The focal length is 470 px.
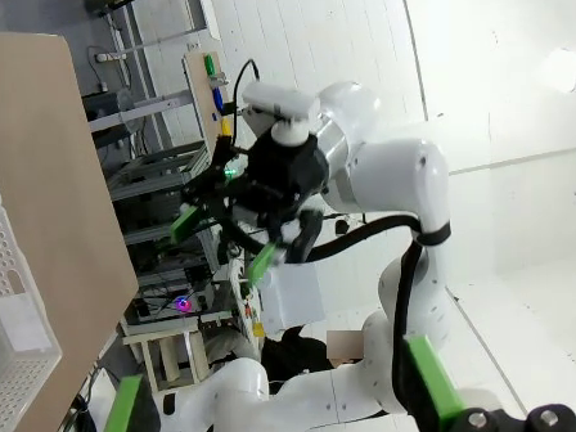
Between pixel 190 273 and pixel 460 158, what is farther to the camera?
pixel 460 158

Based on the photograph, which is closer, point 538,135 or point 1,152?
point 1,152

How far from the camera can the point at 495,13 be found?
10.767 feet

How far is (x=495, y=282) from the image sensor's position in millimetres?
3906

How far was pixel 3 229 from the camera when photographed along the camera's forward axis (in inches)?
19.19

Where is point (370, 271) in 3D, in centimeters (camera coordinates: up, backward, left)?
(-49.0, -406.9, -73.6)

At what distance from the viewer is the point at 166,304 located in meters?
2.770

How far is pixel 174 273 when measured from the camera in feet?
8.882

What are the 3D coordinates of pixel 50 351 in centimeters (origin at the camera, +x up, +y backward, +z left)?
(-17.6, -53.6, 30.8)

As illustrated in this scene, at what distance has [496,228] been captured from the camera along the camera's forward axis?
3.845 metres

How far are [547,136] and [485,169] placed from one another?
0.652 meters

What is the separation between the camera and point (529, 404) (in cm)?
240.9

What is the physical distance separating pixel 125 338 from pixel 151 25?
93.15 inches

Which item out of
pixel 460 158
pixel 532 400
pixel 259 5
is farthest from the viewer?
pixel 460 158

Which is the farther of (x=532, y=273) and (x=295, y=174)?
(x=532, y=273)

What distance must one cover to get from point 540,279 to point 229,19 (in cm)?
339.4

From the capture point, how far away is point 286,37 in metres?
3.473

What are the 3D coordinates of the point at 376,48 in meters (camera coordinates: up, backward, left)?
(1.312, -3.459, -0.695)

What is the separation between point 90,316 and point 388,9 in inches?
131.58

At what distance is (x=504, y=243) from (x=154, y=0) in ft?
11.757

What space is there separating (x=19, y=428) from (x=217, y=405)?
42.6 centimetres

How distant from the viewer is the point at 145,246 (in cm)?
273.1

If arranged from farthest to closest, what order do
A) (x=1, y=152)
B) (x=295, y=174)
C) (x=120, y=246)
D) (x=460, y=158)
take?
1. (x=460, y=158)
2. (x=120, y=246)
3. (x=1, y=152)
4. (x=295, y=174)
